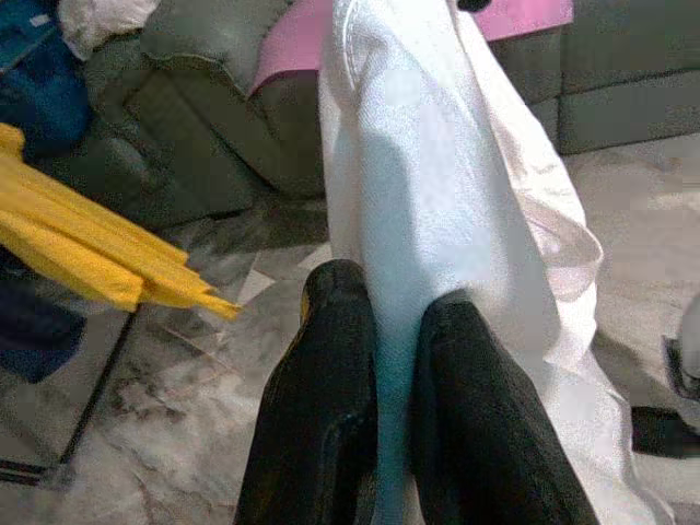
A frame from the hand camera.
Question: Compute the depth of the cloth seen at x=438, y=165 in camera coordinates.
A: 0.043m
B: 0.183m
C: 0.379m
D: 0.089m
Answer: D: 0.089m

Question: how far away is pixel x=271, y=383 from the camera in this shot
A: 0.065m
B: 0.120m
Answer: A: 0.065m

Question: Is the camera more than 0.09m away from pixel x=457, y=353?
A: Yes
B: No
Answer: B: No

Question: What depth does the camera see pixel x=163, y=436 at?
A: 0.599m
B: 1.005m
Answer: B: 1.005m

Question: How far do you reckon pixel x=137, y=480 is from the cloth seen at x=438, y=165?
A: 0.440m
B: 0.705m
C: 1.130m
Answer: C: 1.130m

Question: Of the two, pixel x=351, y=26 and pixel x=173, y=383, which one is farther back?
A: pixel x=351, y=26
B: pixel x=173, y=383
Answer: B: pixel x=173, y=383

